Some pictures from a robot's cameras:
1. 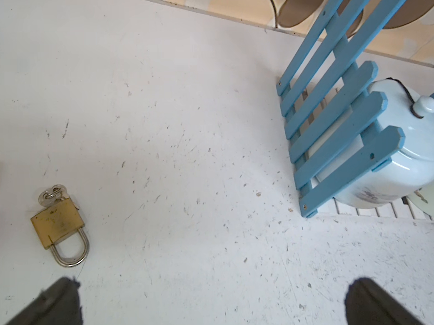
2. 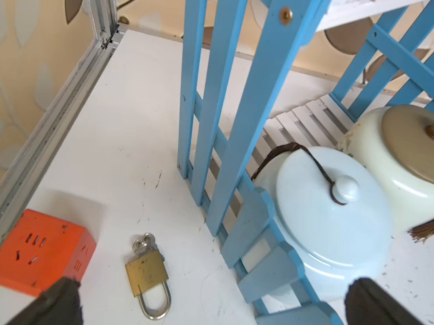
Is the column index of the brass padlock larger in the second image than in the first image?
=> Yes.
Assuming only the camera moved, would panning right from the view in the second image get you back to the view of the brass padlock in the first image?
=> Yes.
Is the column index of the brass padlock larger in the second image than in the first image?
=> Yes.
